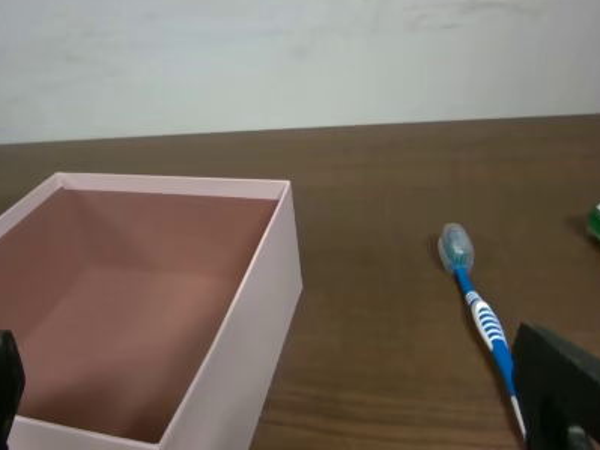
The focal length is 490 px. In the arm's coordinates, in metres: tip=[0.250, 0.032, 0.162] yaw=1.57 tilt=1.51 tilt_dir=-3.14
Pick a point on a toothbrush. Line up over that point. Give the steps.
Toothbrush: pixel (454, 240)
Spot straight below the gripper: below the picture
Gap right in the picture ≈ 0.128 m
Gap up in the picture ≈ 0.228 m
Picture right, in the arm's axes = (cos(yaw), sin(yaw)) = (cos(1.57), sin(1.57)) = (0.001, 1.000)
Picture up, in the arm's axes = (-sin(yaw), cos(yaw)) = (-1.000, 0.001)
Move = gap right × picture right + gap up × picture up = 0.128 × (0.001, 1.000) + 0.228 × (-1.000, 0.001) = (-0.228, 0.128) m
New position = tip + move = (0.250, 0.032) + (-0.228, 0.128) = (0.022, 0.160) m
Length of the move = √((-0.228)² + 0.128²) = 0.261 m
Lined up before the move (within 0.02 m)? 0.261 ≥ 0.02, so no
